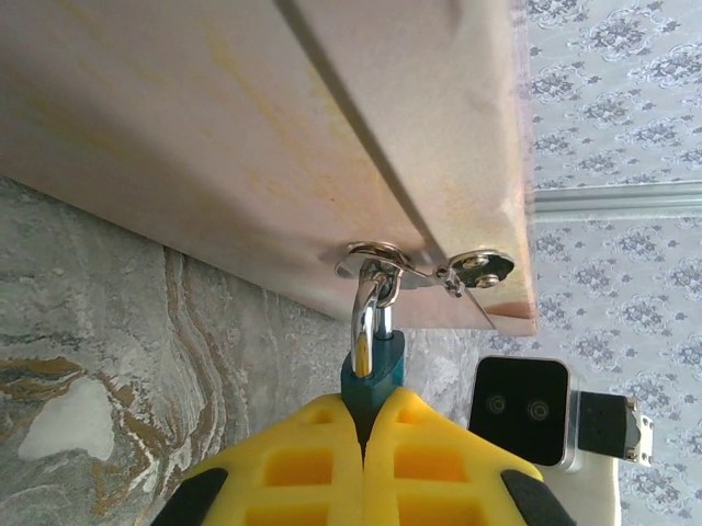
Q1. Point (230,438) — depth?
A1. 142 millimeters

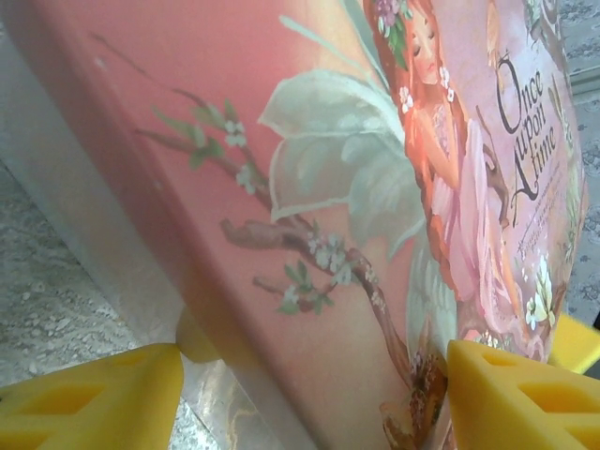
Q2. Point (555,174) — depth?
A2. 168 millimeters

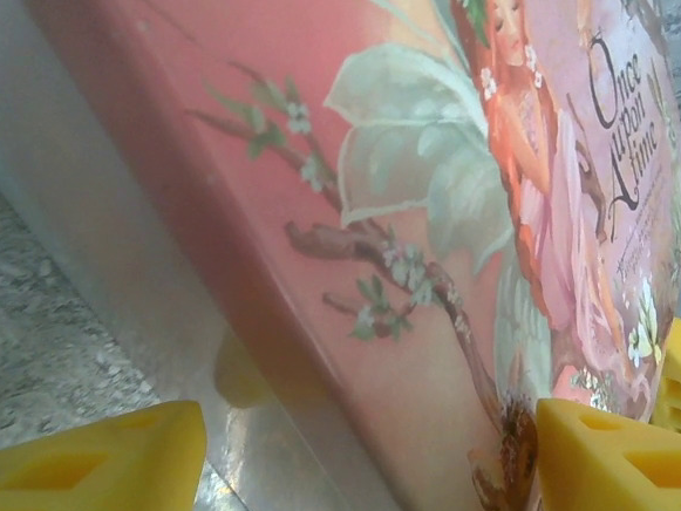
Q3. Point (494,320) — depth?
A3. 81 millimeters

